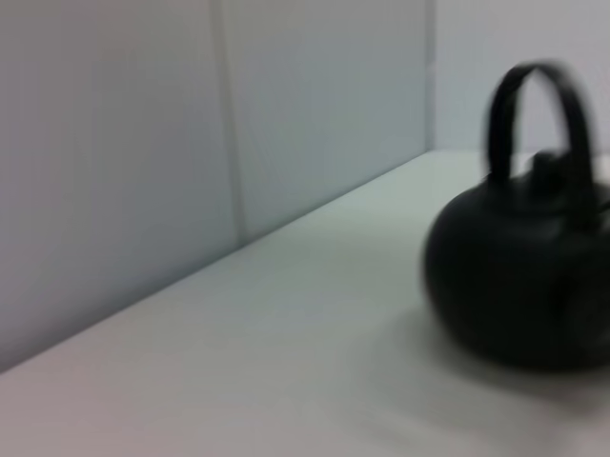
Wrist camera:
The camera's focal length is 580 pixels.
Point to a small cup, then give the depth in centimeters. I can't spot any small cup.
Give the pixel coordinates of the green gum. This photo doesn't show any green gum.
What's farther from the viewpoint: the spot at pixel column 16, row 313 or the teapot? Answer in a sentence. I think the spot at pixel column 16, row 313.
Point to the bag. I don't see any bag in this image.
